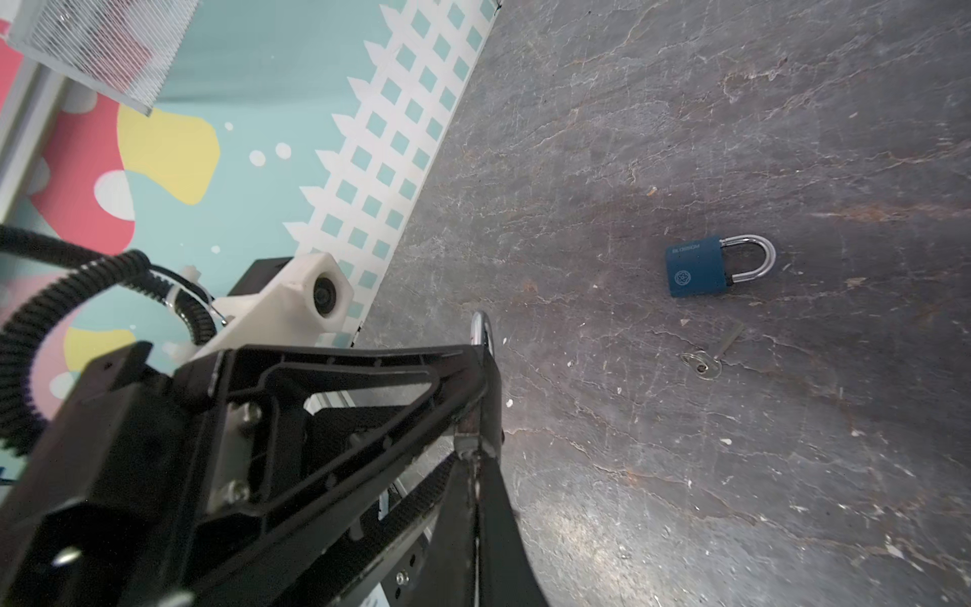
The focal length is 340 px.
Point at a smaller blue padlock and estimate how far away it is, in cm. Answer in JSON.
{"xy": [696, 264], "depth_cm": 24.2}
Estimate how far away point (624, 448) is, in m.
0.252
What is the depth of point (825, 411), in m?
0.189
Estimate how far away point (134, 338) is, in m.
0.474
